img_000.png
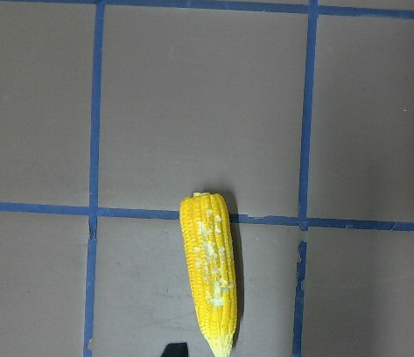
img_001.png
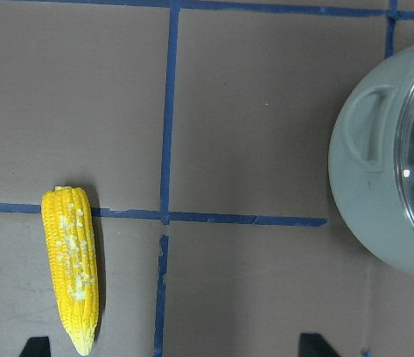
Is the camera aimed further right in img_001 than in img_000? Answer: Yes.
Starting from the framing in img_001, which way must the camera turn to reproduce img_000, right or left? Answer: Left.
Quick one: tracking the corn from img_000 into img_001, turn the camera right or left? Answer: Left.
